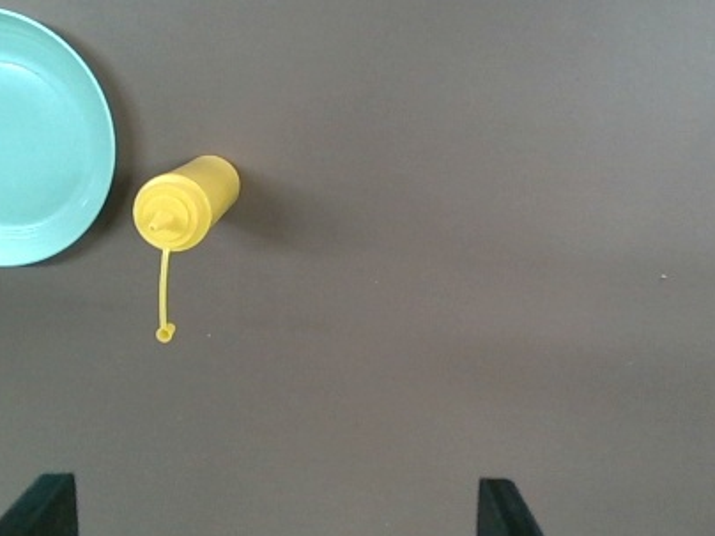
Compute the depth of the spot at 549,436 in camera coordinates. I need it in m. 0.610 metres
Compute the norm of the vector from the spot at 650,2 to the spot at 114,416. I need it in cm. 55.4 centimetres
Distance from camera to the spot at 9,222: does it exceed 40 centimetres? yes
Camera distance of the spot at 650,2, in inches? 20.3 inches
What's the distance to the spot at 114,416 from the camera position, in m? 0.600 metres
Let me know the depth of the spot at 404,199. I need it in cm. 55.1 centimetres
